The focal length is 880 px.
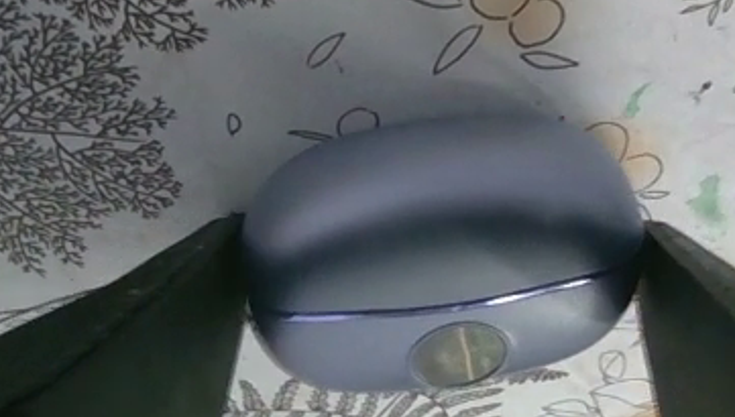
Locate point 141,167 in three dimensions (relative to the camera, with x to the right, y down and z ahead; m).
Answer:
(-0.036, -0.007, 0.144)

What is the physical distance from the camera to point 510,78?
0.137 metres

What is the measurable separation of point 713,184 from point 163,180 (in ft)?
0.317

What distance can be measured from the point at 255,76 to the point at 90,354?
5.7 cm

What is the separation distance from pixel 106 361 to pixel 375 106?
64 mm

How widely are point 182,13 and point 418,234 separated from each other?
0.046m

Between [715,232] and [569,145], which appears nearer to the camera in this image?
[569,145]

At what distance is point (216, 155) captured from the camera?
5.63 inches

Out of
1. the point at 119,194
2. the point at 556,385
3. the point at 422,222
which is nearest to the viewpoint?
the point at 422,222

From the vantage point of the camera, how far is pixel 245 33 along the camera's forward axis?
0.422 ft

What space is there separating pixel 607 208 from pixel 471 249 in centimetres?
2.2

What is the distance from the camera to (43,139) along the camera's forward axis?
139mm

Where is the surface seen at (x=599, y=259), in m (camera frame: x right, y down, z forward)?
(0.034, 0.007, 0.127)

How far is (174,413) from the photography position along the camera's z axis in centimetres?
11.1

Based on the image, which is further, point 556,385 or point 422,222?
point 556,385

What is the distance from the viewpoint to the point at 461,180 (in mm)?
122

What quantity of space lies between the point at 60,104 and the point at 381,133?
0.158ft

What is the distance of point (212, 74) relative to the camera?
0.436ft

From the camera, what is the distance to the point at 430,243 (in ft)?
0.401

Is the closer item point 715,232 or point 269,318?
point 269,318

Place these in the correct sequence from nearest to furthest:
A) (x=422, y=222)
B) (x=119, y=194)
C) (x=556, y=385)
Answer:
(x=422, y=222)
(x=119, y=194)
(x=556, y=385)

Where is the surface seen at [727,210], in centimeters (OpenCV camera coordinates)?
(6.8, 0.0, 16.0)

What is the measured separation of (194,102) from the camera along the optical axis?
0.136m
